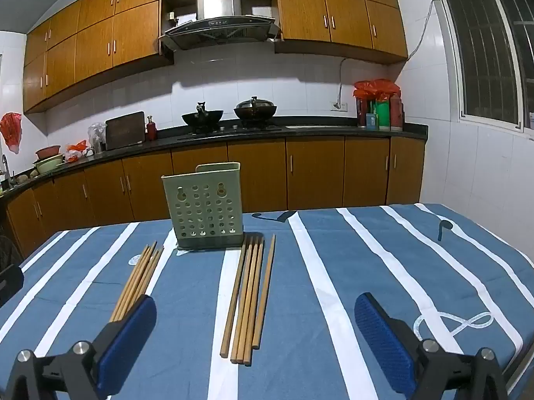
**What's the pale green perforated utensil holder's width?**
About 0.130 metres

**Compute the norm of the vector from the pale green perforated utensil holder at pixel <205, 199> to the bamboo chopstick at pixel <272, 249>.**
About 0.147 metres

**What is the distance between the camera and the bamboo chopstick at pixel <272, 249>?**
About 0.423 metres

